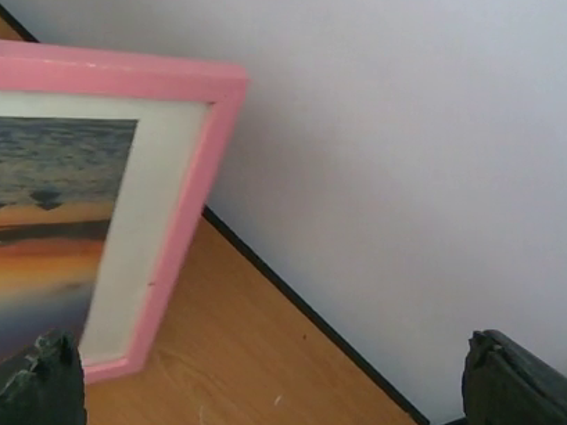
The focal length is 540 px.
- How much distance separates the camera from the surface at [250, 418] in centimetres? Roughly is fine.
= 64
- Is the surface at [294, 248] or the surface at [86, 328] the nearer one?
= surface at [86, 328]
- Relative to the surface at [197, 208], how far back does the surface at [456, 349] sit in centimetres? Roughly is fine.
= 30
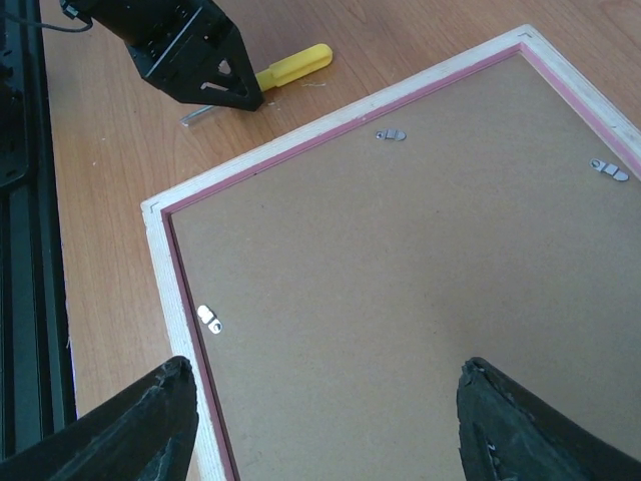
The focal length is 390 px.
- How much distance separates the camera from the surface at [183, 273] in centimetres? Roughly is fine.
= 29
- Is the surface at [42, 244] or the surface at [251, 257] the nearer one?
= surface at [251, 257]
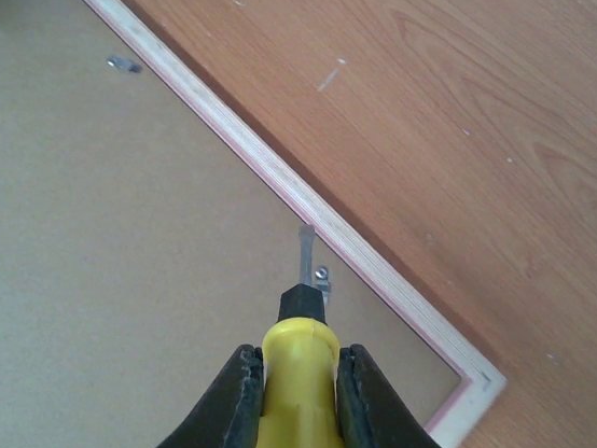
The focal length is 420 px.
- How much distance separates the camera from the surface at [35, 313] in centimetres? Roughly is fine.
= 24
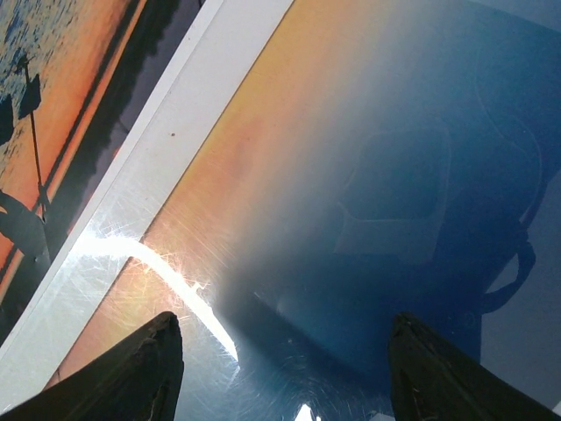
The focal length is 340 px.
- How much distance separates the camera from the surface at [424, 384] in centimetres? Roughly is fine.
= 7
